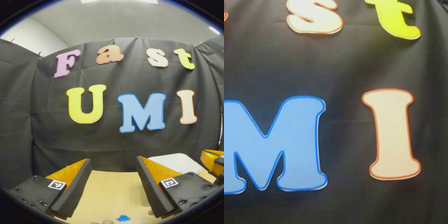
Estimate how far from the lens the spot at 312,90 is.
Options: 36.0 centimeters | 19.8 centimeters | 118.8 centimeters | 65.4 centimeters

65.4 centimeters

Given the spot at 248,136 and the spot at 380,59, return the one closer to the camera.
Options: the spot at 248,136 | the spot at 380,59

the spot at 248,136

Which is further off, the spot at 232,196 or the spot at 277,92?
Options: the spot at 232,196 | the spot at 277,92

the spot at 277,92

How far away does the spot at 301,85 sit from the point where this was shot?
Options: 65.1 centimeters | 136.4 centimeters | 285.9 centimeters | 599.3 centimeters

65.1 centimeters

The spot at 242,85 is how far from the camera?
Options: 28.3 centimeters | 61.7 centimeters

61.7 centimeters

